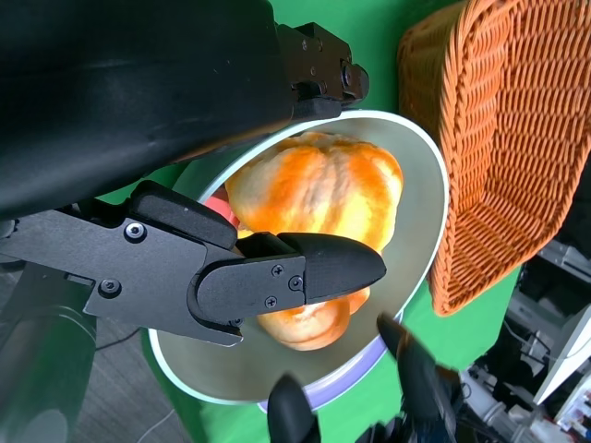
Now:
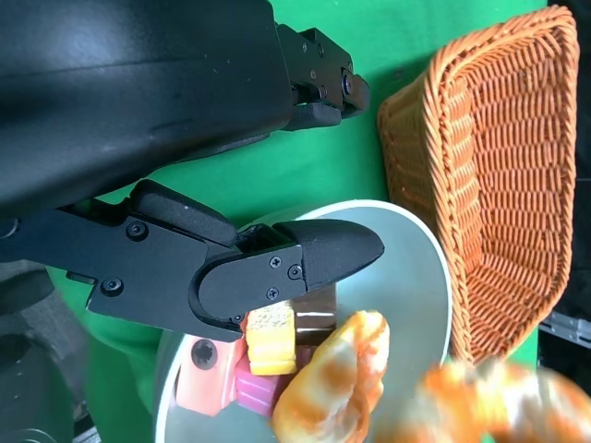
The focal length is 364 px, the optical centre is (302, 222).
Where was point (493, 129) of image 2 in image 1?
[526, 65]
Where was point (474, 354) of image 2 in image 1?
[450, 289]
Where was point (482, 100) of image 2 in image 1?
[522, 29]
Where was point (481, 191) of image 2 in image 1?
[497, 130]
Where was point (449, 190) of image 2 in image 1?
[455, 148]
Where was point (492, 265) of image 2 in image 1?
[491, 204]
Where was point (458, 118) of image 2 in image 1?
[489, 50]
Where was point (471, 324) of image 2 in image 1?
[456, 259]
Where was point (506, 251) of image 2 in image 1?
[508, 192]
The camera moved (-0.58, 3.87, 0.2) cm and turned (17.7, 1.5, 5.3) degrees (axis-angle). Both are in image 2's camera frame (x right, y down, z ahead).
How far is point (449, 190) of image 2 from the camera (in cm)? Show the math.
Match in image 1: (455, 148)
Lens distortion: small
With the camera's turn undone = (455, 148) rotated by (-17.7, -1.5, -5.3) degrees = (439, 249)
Shift in y = 249 - 190 = 59 px
Pixels from centre = 249 - 222 = 27 px
Depth = (focal length * move down - pixels from centre * move ahead) / shift = (364 * 3.87 - 27 * 0.2) / 59 = (1408.68 - 5.4) / 59 = 1403.28 / 59 = 23.8 cm
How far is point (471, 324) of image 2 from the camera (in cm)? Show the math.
Match in image 1: (456, 259)
Lens distortion: small
With the camera's turn undone = (456, 259) rotated by (-17.7, -1.5, -5.3) degrees = (465, 363)
Shift in y = 363 - 324 = 39 px
Pixels from centre = 363 - 222 = 141 px
Depth = (focal length * move down - pixels from centre * move ahead) / shift = (364 * 3.87 - 141 * 0.2) / 39 = (1408.68 - 28.2) / 39 = 1380.48 / 39 = 35.4 cm
